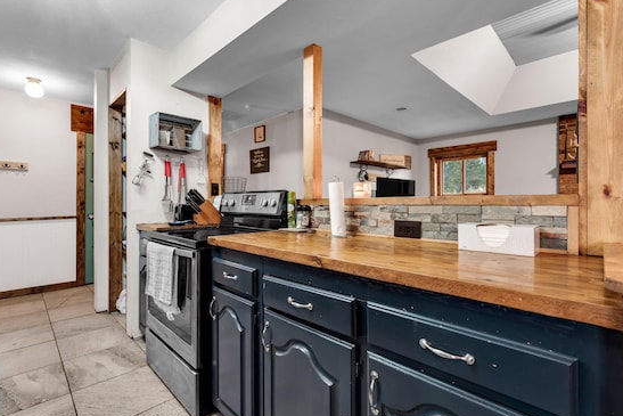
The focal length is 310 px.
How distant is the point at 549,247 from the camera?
107 centimetres

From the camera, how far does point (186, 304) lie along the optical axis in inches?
61.1

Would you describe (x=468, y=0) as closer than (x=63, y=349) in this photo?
Yes

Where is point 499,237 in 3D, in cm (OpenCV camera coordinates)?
(62, 10, 108)

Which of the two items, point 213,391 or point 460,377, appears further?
point 213,391

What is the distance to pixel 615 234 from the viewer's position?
95cm

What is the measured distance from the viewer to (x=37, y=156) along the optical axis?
134 inches

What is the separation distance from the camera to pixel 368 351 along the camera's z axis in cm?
87

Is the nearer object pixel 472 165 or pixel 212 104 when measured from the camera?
pixel 212 104

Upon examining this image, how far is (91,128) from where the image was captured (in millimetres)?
3758

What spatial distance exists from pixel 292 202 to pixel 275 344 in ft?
3.37

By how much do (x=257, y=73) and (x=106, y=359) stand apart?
226 centimetres

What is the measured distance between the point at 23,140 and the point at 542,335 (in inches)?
183

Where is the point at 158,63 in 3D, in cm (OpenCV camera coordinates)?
(-124, -117, 247)

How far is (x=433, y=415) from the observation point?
735mm

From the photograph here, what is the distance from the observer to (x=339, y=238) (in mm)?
1492

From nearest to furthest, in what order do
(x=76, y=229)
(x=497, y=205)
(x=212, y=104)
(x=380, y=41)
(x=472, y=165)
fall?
(x=497, y=205)
(x=380, y=41)
(x=212, y=104)
(x=76, y=229)
(x=472, y=165)

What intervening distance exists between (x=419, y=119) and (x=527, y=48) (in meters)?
1.64

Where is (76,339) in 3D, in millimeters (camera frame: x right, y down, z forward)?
(-1831, 1020, 2338)

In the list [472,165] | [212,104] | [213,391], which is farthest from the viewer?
[472,165]

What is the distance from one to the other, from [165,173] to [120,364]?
1.41 m

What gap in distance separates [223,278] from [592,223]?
1.33 meters

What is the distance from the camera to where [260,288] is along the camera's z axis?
1.22 metres
